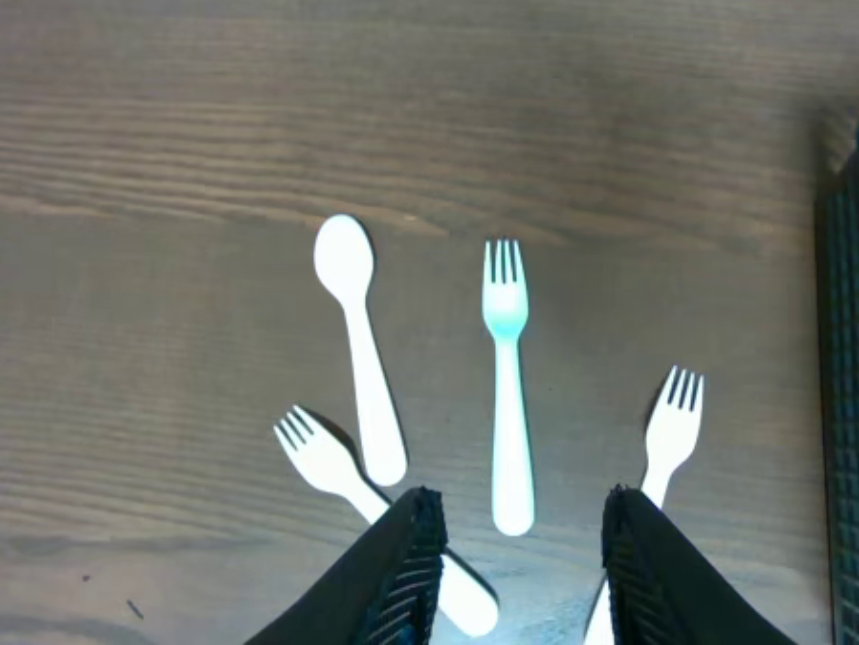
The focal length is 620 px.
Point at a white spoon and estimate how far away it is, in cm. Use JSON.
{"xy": [343, 244], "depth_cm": 36.9}
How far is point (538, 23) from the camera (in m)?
0.40
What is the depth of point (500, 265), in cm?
36.0
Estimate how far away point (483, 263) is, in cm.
36.6
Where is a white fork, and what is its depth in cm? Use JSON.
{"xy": [322, 460], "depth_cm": 33.9}
